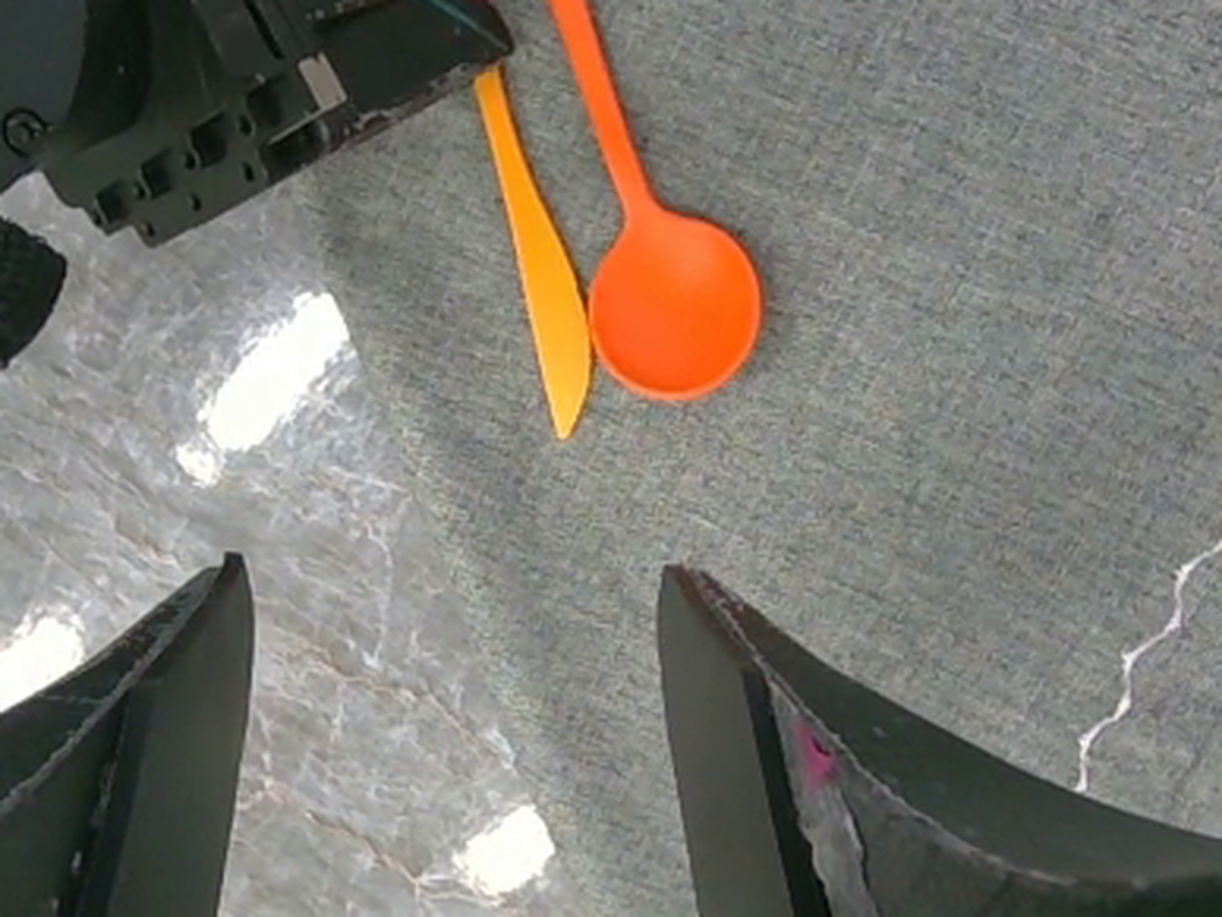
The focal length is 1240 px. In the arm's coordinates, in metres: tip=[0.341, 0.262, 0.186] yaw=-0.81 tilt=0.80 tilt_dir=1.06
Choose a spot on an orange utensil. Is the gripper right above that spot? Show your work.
Orange utensil: pixel (675, 297)
Spot straight below the gripper: (654, 436)
Gap right in the picture: about 0.006 m
Gap up in the picture: about 0.036 m
Picture right, in the arm's axes = (cos(yaw), sin(yaw)) = (cos(-0.81), sin(-0.81)) = (0.689, -0.724)
Picture up, in the arm's axes = (-sin(yaw), cos(yaw)) = (0.724, 0.689)
Move = gap right * picture right + gap up * picture up = 0.006 * (0.689, -0.724) + 0.036 * (0.724, 0.689) = (0.030, 0.020) m
Goal = tip + move = (0.341, 0.262) + (0.030, 0.020) = (0.371, 0.282) m
Length of the move = sqrt(0.030^2 + 0.020^2) = 0.036 m
Lined up (within 0.02 m)? 0.036 >= 0.02, so no
